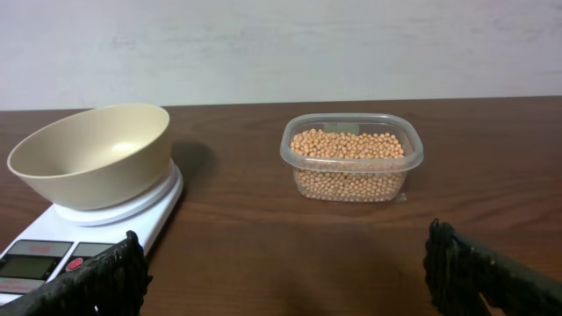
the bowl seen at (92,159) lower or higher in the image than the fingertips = higher
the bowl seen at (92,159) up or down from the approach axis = down
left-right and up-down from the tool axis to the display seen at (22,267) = left by 10.0 inches; down by 5.7 inches
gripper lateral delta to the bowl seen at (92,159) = left by 10.1 inches
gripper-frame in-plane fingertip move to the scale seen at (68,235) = left by 9.0 inches; down by 5.3 inches
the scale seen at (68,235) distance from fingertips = 12.4 inches
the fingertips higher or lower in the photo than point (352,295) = higher
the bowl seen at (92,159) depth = 15.3 inches
